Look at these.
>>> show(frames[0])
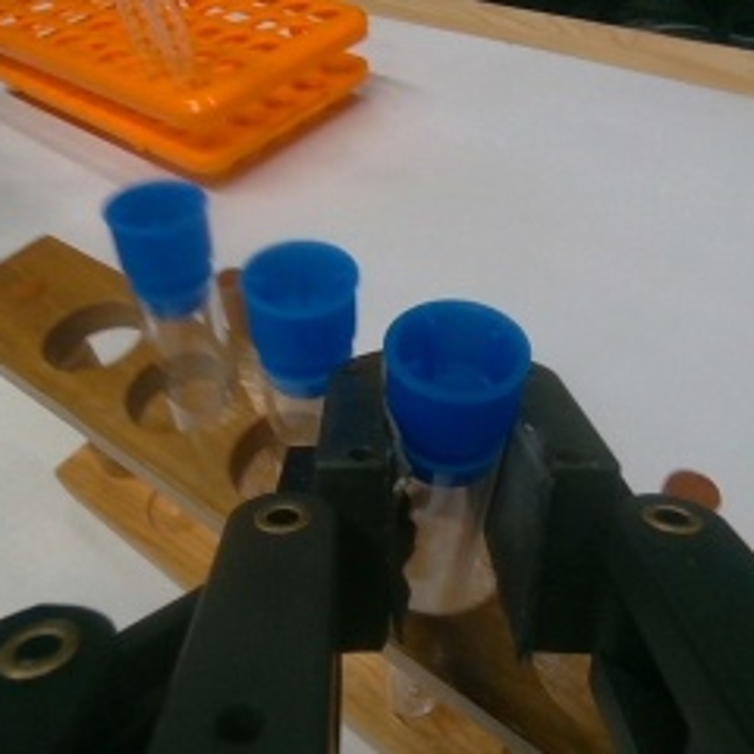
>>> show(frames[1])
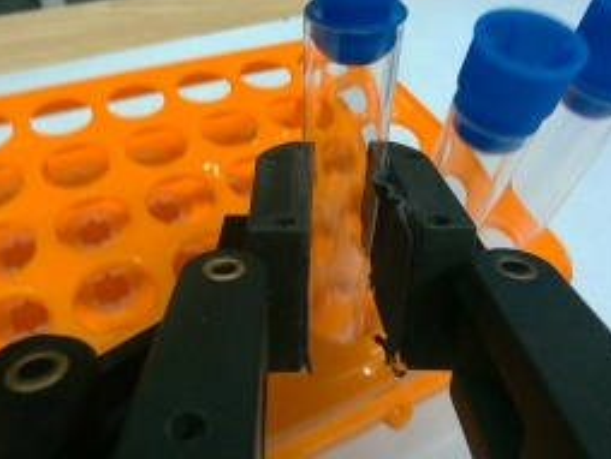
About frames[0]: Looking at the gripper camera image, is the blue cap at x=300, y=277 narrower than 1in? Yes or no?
yes
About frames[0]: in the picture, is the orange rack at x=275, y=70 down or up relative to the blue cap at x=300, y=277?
up
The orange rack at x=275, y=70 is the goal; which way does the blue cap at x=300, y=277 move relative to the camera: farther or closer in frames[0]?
farther
